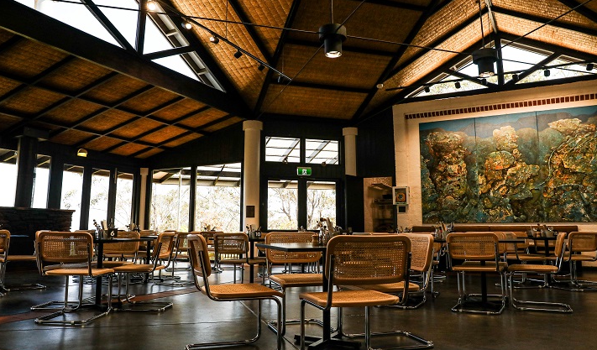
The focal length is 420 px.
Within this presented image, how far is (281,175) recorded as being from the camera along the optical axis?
12.3m

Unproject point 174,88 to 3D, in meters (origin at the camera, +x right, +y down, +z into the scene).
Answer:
(-2.88, -2.00, 9.59)

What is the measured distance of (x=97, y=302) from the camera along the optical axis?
4.77m

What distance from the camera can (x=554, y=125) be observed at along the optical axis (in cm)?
1096

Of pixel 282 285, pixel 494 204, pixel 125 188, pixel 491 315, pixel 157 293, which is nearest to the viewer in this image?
pixel 282 285

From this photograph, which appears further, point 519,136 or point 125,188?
point 125,188

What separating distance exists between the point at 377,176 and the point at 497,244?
806 centimetres

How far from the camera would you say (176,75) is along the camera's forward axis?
31.9 feet

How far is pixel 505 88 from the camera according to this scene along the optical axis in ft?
38.1

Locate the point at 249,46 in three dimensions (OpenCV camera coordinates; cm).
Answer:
(-113, -297, 958)

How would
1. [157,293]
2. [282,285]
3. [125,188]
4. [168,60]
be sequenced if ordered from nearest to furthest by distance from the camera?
[282,285]
[157,293]
[168,60]
[125,188]

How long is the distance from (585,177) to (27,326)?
11862 millimetres

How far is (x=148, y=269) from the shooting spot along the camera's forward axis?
4.83 metres

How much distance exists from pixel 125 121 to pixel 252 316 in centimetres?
808

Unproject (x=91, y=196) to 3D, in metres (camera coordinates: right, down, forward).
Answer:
(-6.21, 0.66, 12.41)

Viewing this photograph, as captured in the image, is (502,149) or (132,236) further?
(502,149)

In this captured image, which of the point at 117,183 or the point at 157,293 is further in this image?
the point at 117,183

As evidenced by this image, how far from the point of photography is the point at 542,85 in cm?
1119

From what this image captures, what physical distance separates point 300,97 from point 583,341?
916 centimetres

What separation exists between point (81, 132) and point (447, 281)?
9627 mm

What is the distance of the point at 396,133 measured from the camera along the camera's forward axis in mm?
12668

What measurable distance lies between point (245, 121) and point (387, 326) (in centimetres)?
899

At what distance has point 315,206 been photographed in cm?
1262
